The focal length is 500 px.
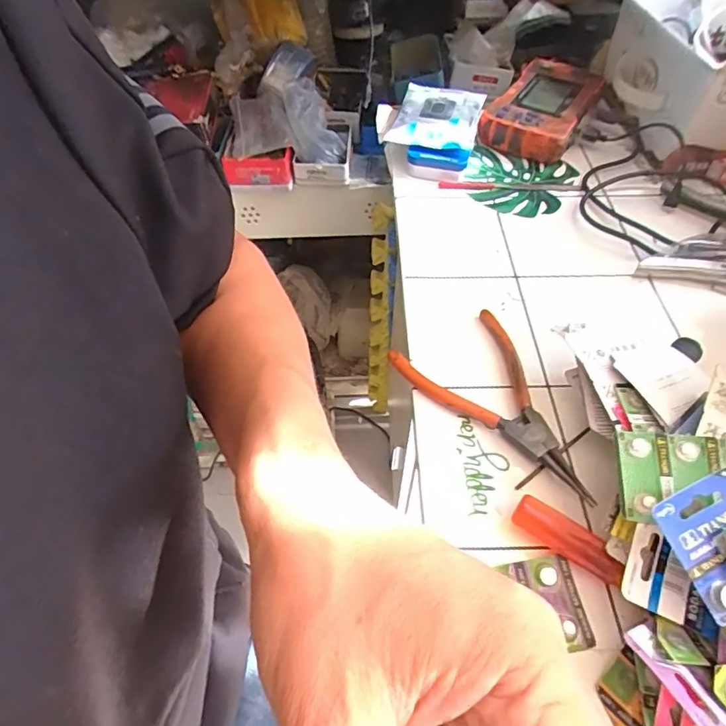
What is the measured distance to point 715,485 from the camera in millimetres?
254

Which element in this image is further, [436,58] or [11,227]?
[436,58]

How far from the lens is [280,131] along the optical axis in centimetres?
72.7

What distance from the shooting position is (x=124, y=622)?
7.83 inches

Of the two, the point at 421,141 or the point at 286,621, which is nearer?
the point at 286,621

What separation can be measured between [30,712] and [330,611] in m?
0.105

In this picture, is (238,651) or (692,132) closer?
(238,651)

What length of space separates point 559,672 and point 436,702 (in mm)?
31

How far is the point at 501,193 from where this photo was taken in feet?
1.717

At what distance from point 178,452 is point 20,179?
11.4 centimetres

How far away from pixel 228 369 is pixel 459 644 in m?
0.155

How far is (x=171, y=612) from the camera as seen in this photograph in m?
0.214

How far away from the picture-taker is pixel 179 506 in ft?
0.705

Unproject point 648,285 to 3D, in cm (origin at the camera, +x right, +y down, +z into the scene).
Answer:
(25.2, -6.8, 44.5)

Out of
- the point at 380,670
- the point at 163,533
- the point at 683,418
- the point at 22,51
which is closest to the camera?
the point at 380,670

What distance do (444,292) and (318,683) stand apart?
1.183ft

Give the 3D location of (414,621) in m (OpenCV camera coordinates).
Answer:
(0.013, 0.064, 0.124)

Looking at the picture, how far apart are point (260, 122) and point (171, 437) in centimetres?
66.0

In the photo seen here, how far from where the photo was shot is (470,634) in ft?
0.402

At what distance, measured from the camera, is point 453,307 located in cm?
43.7

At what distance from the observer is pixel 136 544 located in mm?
203

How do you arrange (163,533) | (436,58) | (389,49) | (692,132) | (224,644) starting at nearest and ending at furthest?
(163,533)
(224,644)
(692,132)
(436,58)
(389,49)

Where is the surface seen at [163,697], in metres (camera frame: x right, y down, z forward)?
(-0.083, 0.139, 0.210)
